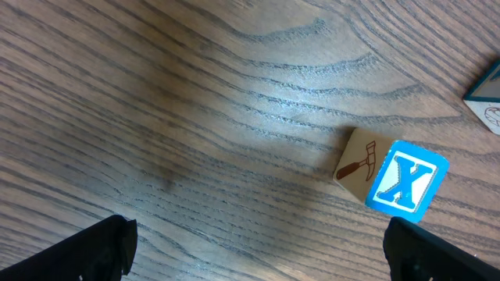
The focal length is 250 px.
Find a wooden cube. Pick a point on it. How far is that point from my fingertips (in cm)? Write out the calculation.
Where the fingertips would meet: pixel (248, 230), depth ≈ 9.5 cm
Wooden cube: pixel (391, 172), depth ≈ 10.5 cm
Forward = object depth - fingertip depth = 10.5 - 9.5 = 1.0 cm
Right of the fingertips ≈ 5.9 cm
Down from the fingertips ≈ -2.1 cm
Straight-line distance = √(forward² + right² + down²) = √(1.0² + 5.9² + (-2.1)²) = 6.3 cm
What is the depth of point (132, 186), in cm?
12.3
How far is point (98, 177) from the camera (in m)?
0.120
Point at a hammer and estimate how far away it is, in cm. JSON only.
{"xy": [349, 168], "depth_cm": 12.3}
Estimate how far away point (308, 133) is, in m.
0.129
